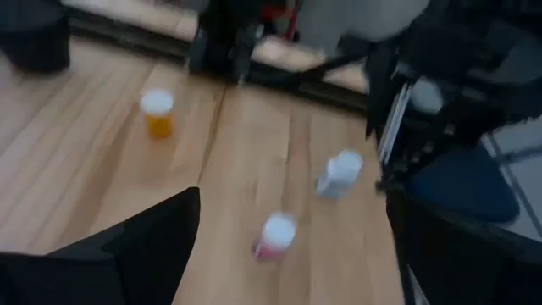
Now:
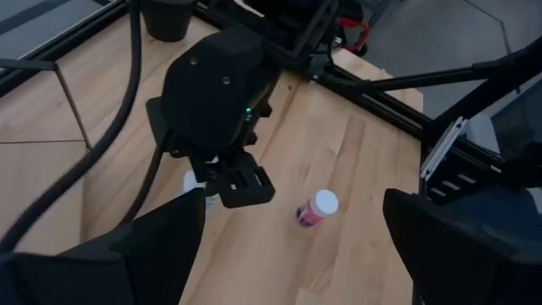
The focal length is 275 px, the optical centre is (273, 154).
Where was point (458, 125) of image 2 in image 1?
[404, 96]
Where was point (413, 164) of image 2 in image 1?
[370, 149]
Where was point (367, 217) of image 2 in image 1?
[334, 224]
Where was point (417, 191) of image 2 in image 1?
[380, 178]
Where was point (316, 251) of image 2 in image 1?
[285, 285]
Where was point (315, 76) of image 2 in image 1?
[242, 76]
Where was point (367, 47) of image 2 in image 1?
[299, 33]
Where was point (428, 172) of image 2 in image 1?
[386, 153]
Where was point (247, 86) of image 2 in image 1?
moved
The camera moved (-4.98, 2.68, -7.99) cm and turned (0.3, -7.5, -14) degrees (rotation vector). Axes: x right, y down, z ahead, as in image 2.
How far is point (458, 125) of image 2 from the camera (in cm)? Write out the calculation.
Same point in image 1: (404, 96)
Lens distortion: small
Without the rotation = (404, 96) rotated by (-0.3, 7.5, 14) degrees = (462, 134)
Parallax in y = 134 − 125 = 9 px, too small to triangulate
Estimated depth ≈ 59.2 cm
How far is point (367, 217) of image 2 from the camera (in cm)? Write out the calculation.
Same point in image 1: (334, 224)
Lens distortion: small
Without the rotation = (334, 224) rotated by (-0.3, 7.5, 14) degrees = (353, 246)
Parallax in y = 246 − 217 = 29 px
Pixels from centre = 246 − 154 = 92 px
Depth = (focal length × move down − pixels from centre × move ahead) / parallax = (275 × 2.68 − 92 × (-7.99)) / 29 = (737 − (-735.08)) / 29 = 1472.08 / 29 = 50.8 cm
